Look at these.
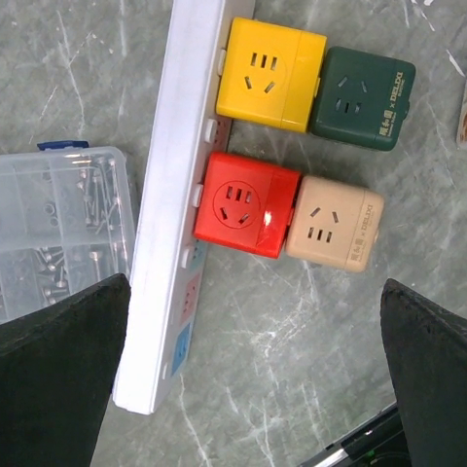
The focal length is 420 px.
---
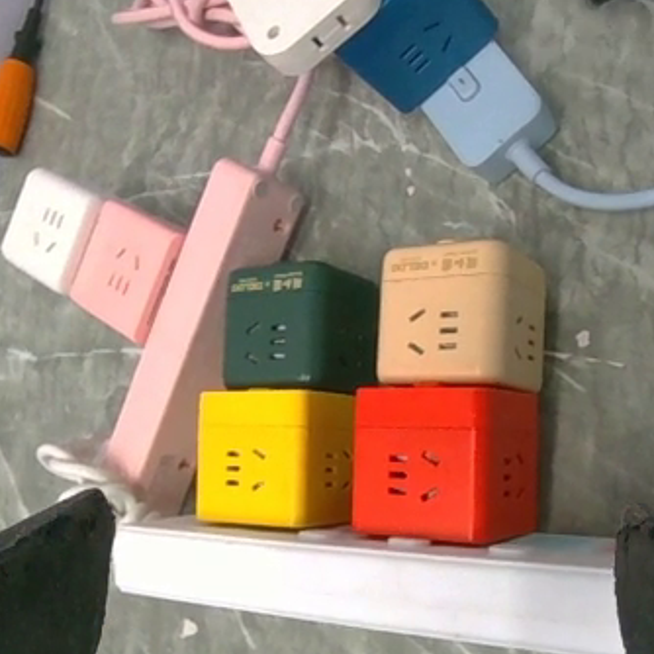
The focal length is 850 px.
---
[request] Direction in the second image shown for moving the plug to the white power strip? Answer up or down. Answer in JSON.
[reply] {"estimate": "down"}
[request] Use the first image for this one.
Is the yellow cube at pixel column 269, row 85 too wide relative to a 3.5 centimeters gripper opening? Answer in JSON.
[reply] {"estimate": true}
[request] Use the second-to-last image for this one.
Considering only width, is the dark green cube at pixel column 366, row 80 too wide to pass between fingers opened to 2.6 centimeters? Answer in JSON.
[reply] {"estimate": true}
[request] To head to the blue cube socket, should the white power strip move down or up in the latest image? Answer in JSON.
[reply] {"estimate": "up"}
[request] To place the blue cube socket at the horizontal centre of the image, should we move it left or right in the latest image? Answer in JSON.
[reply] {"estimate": "left"}
